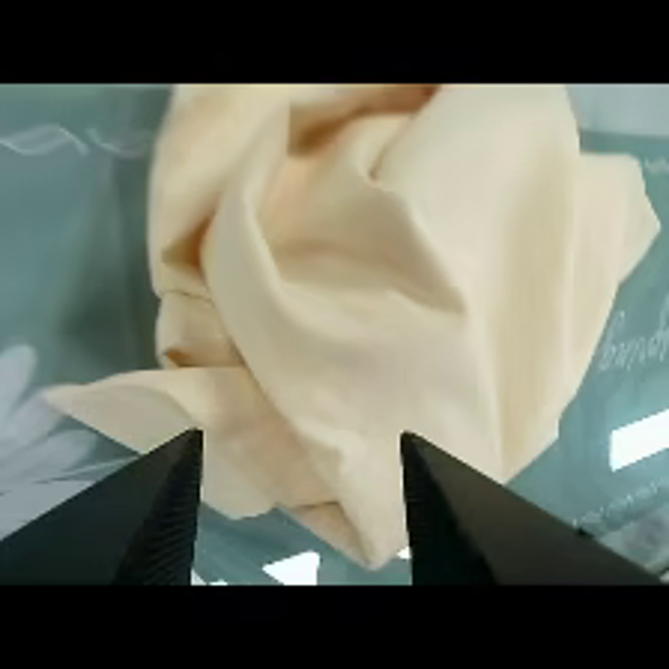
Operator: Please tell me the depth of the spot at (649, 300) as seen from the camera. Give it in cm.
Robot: 51.3 centimeters
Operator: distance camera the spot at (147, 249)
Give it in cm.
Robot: 27.1 centimeters
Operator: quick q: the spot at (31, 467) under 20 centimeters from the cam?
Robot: No
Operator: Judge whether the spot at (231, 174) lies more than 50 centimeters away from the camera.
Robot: No
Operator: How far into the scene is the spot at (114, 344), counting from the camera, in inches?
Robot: 10.6 inches
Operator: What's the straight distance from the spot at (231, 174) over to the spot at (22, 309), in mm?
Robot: 93 millimeters
